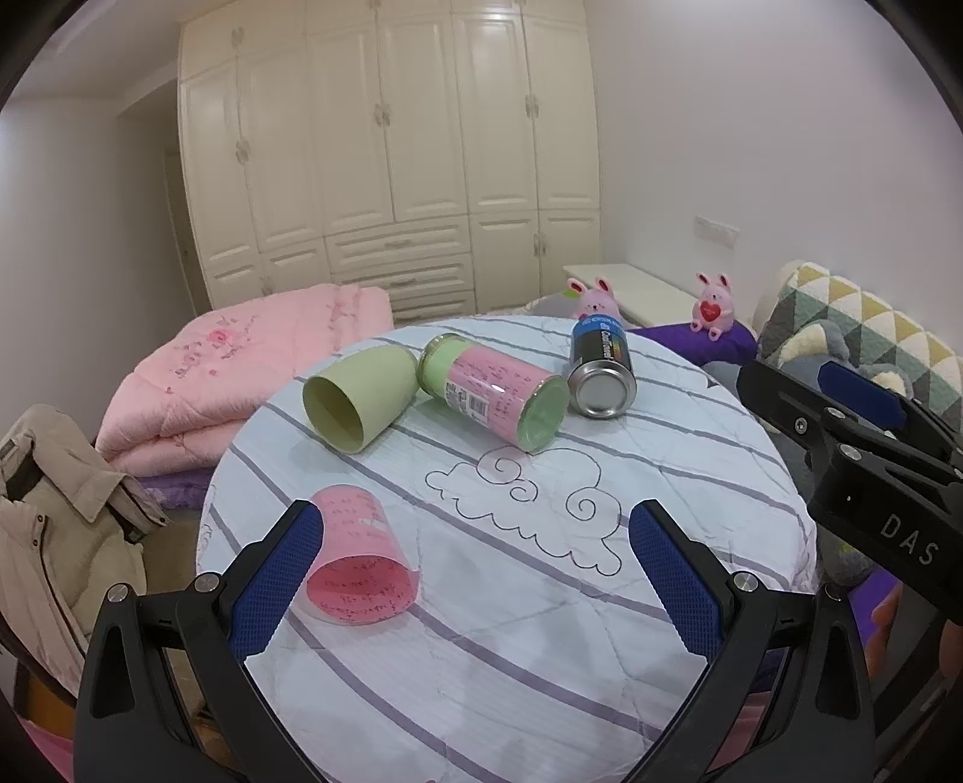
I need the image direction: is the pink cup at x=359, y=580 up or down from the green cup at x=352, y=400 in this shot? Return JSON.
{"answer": "down"}
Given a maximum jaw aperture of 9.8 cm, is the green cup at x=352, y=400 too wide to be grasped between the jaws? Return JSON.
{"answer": false}
